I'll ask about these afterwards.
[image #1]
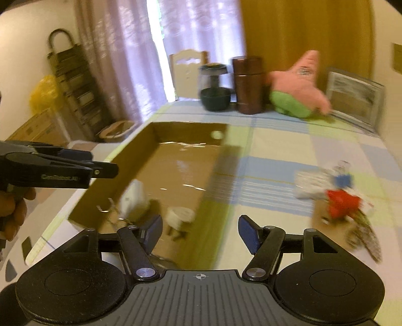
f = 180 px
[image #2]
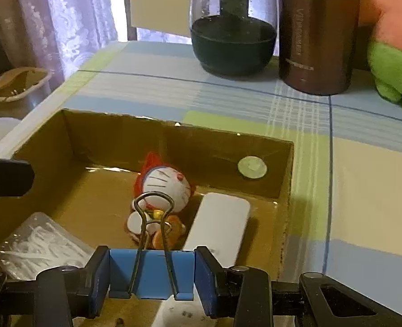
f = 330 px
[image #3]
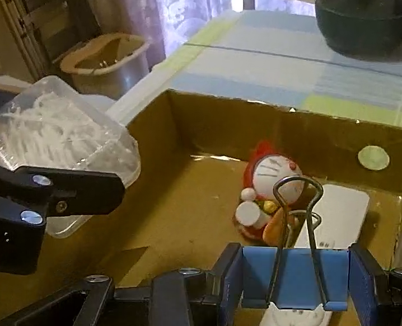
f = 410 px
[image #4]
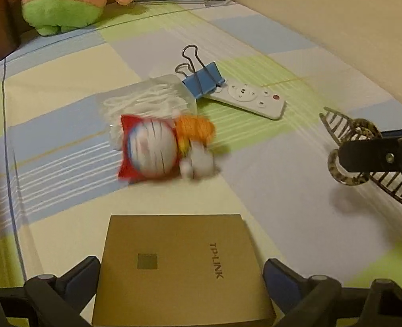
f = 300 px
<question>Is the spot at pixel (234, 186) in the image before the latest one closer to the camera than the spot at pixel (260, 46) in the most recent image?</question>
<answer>yes</answer>
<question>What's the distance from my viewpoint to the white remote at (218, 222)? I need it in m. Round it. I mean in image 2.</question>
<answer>roughly 0.25 metres</answer>
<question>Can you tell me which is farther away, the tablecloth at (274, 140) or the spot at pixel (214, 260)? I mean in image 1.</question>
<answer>the tablecloth at (274, 140)</answer>
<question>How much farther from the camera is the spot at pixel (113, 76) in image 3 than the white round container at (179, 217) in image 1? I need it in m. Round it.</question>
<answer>1.49 metres</answer>
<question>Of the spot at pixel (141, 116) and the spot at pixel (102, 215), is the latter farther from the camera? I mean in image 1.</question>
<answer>no</answer>
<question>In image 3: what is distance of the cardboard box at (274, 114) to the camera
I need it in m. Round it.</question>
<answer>roughly 0.32 metres</answer>
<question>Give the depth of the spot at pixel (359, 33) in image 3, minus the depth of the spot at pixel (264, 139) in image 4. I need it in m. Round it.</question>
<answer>0.18 metres</answer>
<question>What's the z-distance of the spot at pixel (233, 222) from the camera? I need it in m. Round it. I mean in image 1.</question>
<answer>roughly 0.30 metres</answer>
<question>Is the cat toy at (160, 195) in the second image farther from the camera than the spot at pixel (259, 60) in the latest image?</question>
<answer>no</answer>
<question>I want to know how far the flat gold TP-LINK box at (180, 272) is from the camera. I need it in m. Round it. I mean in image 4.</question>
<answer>roughly 0.14 metres</answer>
